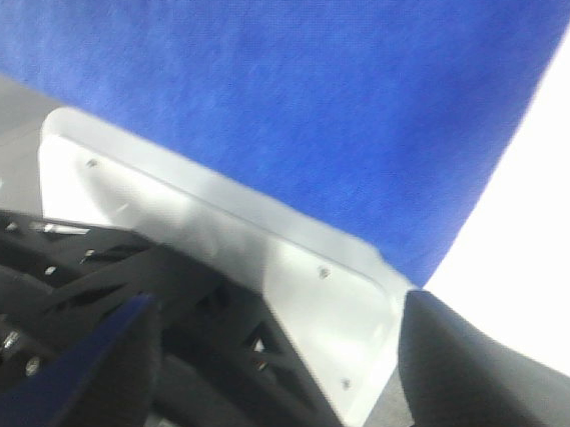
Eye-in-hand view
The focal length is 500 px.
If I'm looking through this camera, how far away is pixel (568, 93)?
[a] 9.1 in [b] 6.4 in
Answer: [b]
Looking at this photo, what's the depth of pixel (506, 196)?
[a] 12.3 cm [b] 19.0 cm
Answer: [b]
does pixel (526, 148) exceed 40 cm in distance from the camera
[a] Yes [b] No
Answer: [b]
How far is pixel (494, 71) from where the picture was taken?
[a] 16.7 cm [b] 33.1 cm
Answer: [a]
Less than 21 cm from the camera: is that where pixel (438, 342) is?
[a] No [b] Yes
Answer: [b]
